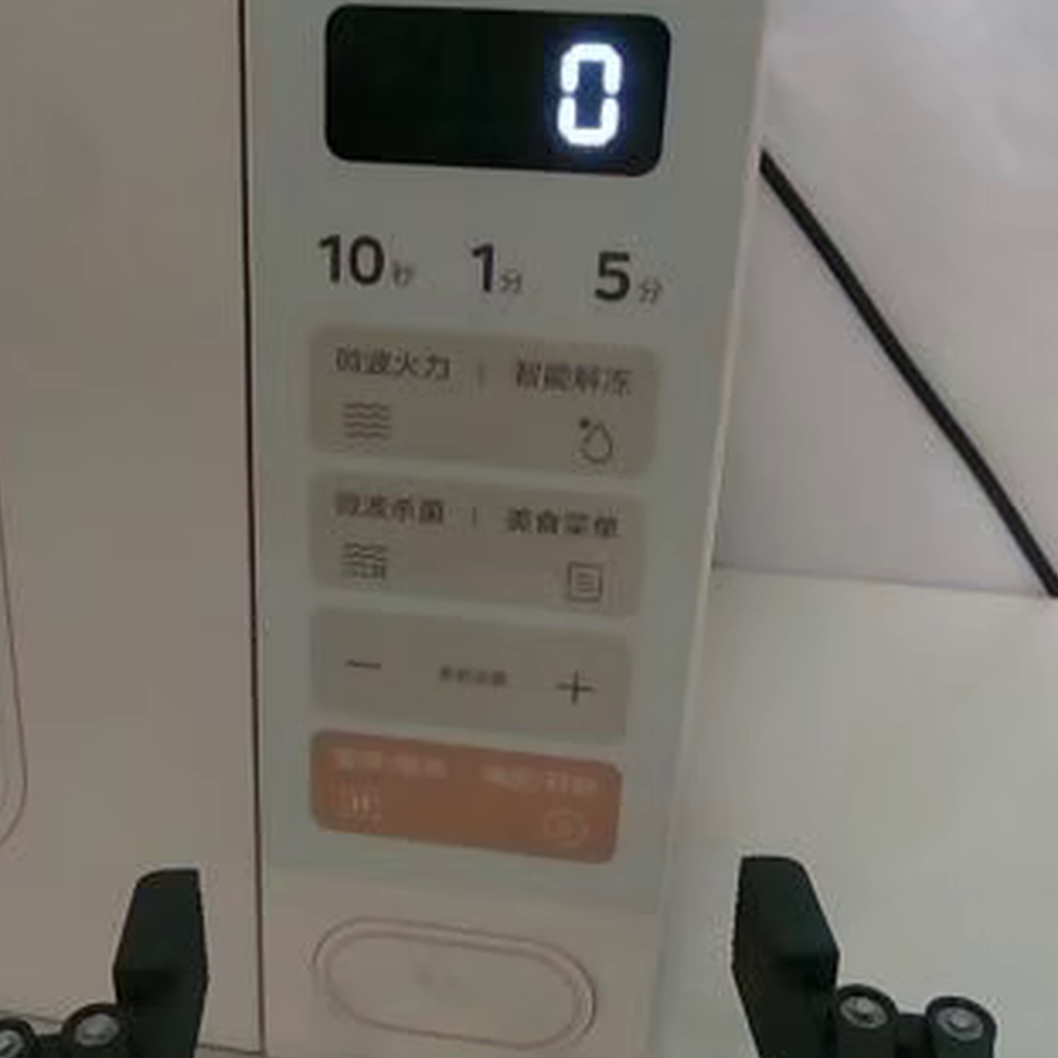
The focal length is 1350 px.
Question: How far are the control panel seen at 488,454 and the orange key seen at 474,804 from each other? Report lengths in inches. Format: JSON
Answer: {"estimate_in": 2.7}

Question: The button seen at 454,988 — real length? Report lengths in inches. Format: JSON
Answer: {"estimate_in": 2.2}

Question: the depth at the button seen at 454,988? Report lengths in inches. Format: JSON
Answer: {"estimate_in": 10.5}

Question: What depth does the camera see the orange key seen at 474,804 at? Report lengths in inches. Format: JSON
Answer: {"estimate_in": 9.8}

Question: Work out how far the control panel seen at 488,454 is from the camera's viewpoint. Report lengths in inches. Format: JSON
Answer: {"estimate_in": 8.8}

